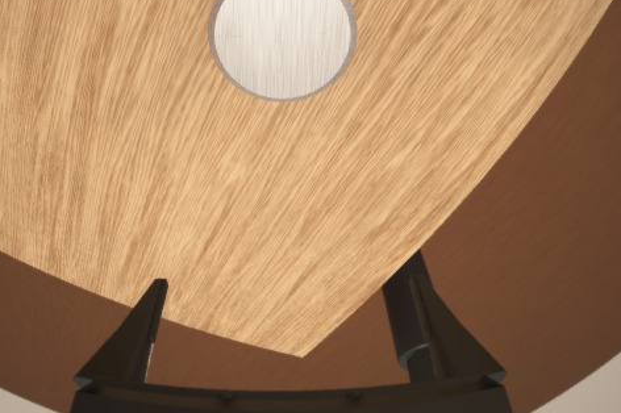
please estimate depth for the can
A rough figure will do.
Answer: 7 in
How far are the fingers' ends from the spot at pixel (279,307)? A rough figure will do.
Answer: 14 in
